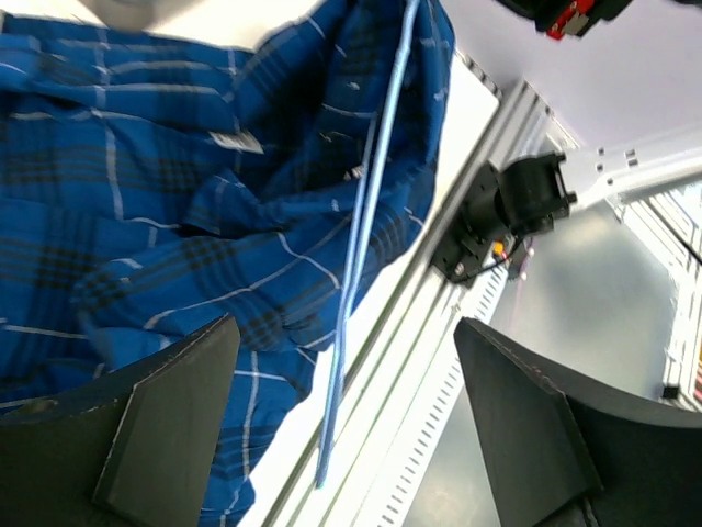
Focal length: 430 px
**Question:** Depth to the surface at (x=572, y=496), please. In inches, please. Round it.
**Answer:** Maybe 3 inches.

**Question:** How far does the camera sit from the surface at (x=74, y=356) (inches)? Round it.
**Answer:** It's roughly 14 inches from the lens.

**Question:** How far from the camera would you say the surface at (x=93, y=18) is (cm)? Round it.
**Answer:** That's 42 centimeters.

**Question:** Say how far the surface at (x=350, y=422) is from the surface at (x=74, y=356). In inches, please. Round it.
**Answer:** ~11 inches

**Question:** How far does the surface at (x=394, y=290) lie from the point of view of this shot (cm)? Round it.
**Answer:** It's roughly 52 centimeters from the lens.

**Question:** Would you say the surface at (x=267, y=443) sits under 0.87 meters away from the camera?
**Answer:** yes

